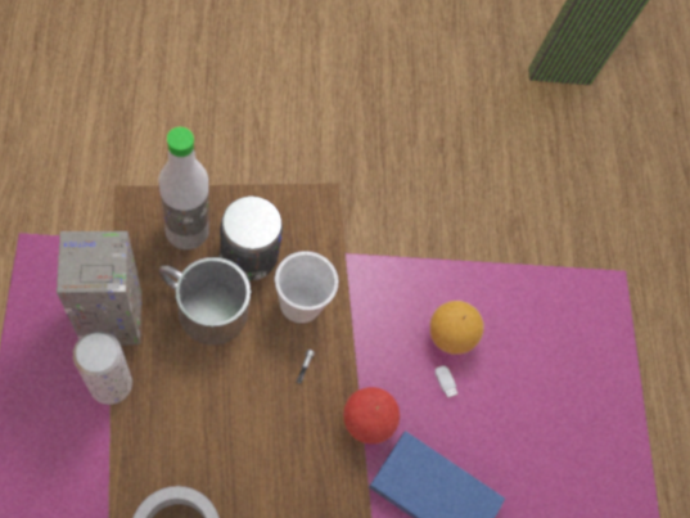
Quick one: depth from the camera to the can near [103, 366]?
Measured from the camera, the can near [103, 366] is 89.6 centimetres away.
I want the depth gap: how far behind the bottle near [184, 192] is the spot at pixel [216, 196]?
The depth of the spot at pixel [216, 196] exceeds that of the bottle near [184, 192] by 17.5 centimetres.
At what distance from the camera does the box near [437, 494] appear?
From the viewpoint of this photo, the box near [437, 494] is 100.4 centimetres away.
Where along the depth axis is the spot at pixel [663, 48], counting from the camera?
From the viewpoint of this photo, the spot at pixel [663, 48] is 237.0 centimetres away.
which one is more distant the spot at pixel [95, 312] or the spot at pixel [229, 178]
In terms of distance to the camera, between the spot at pixel [95, 312] and the spot at pixel [229, 178] the larger belongs to the spot at pixel [229, 178].
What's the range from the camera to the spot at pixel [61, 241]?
The z-distance from the camera to the spot at pixel [61, 241] is 89.9 centimetres.
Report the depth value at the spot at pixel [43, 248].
The estimated depth of the spot at pixel [43, 248] from the camera is 108.7 centimetres.
